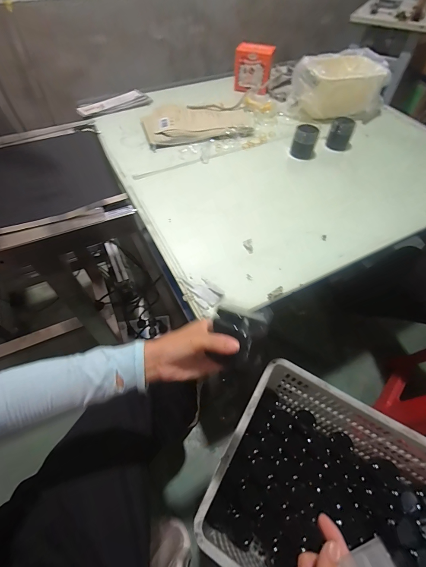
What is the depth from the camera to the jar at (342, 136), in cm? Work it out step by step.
Edge pixels: (346, 117), (334, 151)
True size parallel to the image plane ≈ 10.6 cm
Apparent size = √((346 - 334)² + (151 - 117)²) = 36 px
Focal length ≈ 280 px
Distance = focal length · true size / apparent size = 280 · 10.6 / 36 = 82.4 cm
